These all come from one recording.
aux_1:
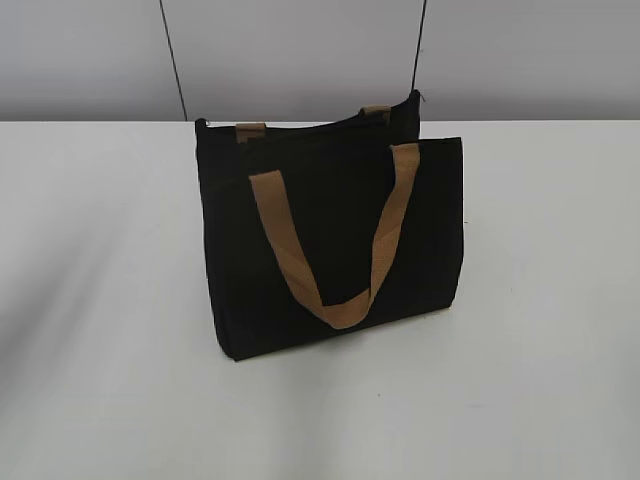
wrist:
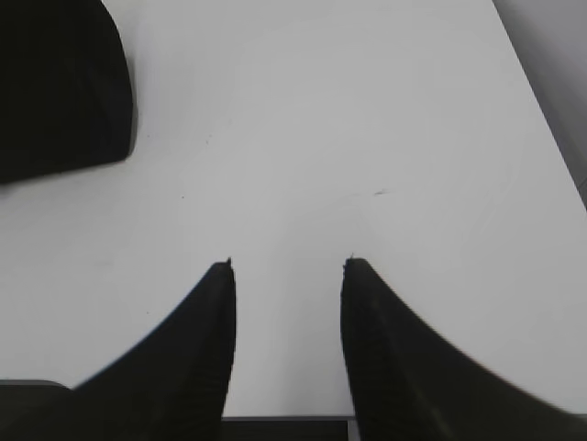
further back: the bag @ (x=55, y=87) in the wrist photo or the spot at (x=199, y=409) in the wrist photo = bag @ (x=55, y=87) in the wrist photo
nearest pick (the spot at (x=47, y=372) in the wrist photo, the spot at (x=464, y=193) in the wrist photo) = spot at (x=47, y=372) in the wrist photo
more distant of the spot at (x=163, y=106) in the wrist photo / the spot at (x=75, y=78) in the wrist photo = spot at (x=163, y=106) in the wrist photo
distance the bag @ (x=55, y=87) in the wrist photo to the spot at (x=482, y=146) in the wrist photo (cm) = 37
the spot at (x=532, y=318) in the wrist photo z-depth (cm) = 34
